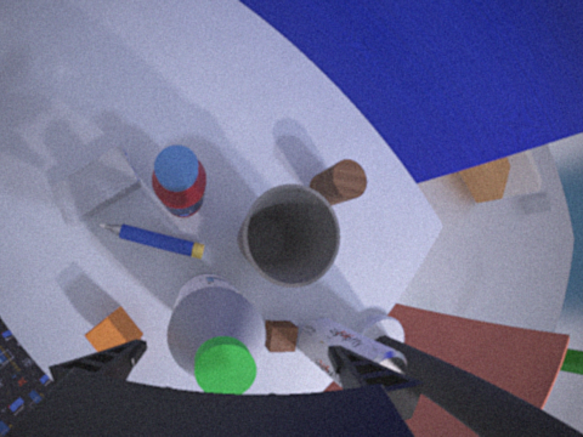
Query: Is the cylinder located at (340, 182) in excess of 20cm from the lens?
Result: Yes.
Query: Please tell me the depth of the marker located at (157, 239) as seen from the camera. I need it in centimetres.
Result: Somewhere near 24.1cm.
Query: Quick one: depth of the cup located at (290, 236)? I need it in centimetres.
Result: It's about 28.5cm away.
